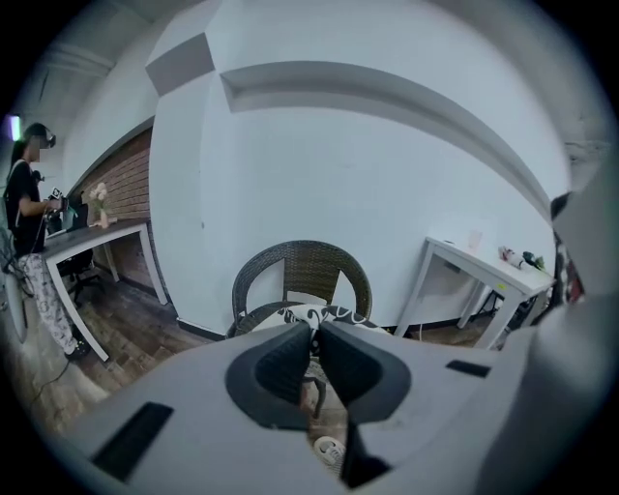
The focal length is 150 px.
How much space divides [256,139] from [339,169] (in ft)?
1.406

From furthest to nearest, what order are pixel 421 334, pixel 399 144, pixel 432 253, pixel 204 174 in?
pixel 421 334, pixel 432 253, pixel 399 144, pixel 204 174

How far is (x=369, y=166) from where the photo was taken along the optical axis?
0.614m

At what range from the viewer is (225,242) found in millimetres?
714

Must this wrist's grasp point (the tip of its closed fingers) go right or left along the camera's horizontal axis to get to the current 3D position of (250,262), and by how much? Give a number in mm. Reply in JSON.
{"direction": "left", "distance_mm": 285}

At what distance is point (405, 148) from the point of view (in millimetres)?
571

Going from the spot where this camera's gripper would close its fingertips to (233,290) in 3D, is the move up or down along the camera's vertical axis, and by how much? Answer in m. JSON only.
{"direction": "down", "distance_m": 0.122}

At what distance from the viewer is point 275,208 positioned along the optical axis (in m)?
0.690

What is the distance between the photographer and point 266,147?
1.965ft

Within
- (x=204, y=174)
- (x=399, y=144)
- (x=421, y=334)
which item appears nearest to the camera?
(x=204, y=174)

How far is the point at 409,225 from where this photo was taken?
0.693 meters

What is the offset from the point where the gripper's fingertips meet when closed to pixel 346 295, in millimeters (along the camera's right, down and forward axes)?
(201, 229, 720)

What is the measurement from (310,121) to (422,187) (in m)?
0.647

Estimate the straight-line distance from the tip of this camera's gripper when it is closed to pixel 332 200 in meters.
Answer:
0.633

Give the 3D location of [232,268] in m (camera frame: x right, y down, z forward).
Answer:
(-0.466, 0.121, 0.799)

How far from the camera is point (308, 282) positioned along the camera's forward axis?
2.336 feet

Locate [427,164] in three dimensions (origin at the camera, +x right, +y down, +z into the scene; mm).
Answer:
(607, -438, 587)

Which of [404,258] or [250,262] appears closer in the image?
[250,262]

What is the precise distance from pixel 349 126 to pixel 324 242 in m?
0.583

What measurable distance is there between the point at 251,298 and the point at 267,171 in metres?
0.682

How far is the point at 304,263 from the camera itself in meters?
0.712

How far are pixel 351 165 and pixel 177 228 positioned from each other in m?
0.881

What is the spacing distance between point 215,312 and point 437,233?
136.0cm

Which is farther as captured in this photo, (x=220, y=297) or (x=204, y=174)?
(x=220, y=297)

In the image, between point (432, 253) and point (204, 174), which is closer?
point (204, 174)

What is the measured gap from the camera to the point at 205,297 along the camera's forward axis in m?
0.668

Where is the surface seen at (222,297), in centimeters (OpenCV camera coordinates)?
(-49.5, 27.7, 72.3)
